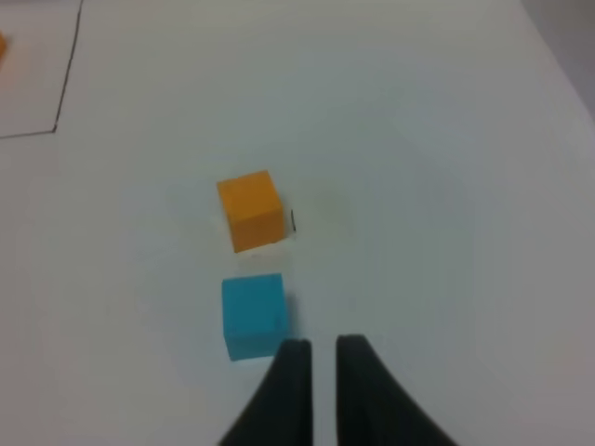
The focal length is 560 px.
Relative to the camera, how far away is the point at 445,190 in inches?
18.19

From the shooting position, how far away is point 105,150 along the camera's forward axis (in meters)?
0.492

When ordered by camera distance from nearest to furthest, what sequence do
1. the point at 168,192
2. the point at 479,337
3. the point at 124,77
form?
the point at 479,337 < the point at 168,192 < the point at 124,77

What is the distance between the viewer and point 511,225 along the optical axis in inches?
17.27

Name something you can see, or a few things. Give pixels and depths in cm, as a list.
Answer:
- blue cube (253,315): 35.1 cm

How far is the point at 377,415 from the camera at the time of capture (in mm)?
85

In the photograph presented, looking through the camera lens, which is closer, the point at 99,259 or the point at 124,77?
the point at 99,259

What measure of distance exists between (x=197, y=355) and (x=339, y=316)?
0.325ft

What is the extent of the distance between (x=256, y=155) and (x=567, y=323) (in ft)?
0.891

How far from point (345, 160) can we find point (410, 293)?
137mm

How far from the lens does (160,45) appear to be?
23.07 inches

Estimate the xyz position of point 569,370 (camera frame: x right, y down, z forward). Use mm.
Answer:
(173, 94, 366)

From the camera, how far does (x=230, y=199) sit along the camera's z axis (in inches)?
15.96

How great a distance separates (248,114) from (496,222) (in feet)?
0.775

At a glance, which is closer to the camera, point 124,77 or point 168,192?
point 168,192

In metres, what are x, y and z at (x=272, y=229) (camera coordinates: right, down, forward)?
(-0.020, 0.004, 0.414)

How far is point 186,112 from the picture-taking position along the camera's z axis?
0.521 metres

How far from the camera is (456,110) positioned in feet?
1.710
